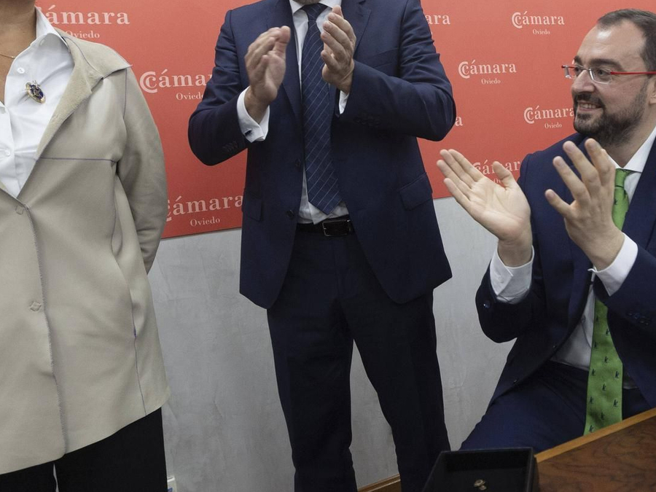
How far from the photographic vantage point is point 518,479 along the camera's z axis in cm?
80

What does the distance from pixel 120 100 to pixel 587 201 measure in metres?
0.98

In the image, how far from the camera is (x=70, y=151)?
4.63 feet

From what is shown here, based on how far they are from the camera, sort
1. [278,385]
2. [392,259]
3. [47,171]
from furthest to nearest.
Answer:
1. [278,385]
2. [392,259]
3. [47,171]

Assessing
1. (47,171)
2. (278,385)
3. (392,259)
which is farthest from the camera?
(278,385)

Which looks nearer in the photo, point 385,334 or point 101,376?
point 101,376

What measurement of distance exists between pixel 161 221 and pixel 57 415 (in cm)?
46

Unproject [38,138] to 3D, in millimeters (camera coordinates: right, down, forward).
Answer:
(-530, -207, 1413)

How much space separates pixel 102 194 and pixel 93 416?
16.0 inches

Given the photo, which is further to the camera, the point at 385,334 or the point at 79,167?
the point at 385,334

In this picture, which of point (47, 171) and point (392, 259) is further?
point (392, 259)

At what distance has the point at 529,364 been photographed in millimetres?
1517

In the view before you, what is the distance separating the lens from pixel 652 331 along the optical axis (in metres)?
1.23

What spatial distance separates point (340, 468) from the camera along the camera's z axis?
2.05 m

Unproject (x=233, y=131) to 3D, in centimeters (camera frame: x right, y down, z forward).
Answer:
(-23, -29, 183)

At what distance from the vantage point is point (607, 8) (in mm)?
3165

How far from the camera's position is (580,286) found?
4.67ft

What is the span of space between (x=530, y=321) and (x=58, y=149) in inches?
39.9

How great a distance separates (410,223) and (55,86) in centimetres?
90

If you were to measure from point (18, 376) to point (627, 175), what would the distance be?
4.21 ft

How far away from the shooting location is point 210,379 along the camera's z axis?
2577 millimetres

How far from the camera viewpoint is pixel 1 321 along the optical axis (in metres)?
1.33

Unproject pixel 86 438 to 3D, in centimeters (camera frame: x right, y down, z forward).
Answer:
(-41, 33, 139)
